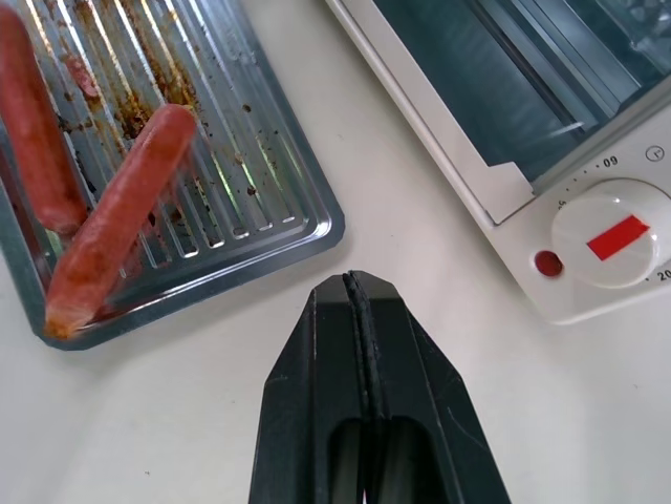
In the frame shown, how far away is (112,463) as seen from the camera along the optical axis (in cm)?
16.3

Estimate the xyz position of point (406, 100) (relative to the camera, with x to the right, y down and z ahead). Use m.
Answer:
(0.042, -0.085, 0.231)

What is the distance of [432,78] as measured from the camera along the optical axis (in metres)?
0.221

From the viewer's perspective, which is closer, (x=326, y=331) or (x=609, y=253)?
(x=326, y=331)

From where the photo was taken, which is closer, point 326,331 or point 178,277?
point 326,331

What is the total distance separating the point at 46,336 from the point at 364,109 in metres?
0.209

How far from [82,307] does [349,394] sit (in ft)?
0.447

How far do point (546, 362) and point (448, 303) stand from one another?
6.2 cm

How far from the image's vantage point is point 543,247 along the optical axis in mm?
194

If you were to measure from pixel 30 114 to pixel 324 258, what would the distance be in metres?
0.146

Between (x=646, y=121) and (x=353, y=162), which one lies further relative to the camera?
(x=353, y=162)

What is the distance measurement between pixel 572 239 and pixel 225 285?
15.2cm

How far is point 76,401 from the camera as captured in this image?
6.61 inches

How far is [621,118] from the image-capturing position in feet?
0.520

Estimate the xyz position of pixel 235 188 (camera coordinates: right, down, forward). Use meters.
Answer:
(-0.048, -0.032, 0.211)

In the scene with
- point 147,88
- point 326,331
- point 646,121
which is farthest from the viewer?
point 147,88

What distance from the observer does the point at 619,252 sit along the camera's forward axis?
158 mm

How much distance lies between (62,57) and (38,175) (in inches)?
2.99

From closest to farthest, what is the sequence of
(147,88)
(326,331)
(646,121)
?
(326,331) → (646,121) → (147,88)

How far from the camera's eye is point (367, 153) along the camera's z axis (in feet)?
0.830

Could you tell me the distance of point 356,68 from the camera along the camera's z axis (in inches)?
10.71

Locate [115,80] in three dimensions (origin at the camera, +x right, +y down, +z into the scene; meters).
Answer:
(-0.109, -0.087, 0.208)

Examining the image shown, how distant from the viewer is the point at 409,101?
0.230 metres
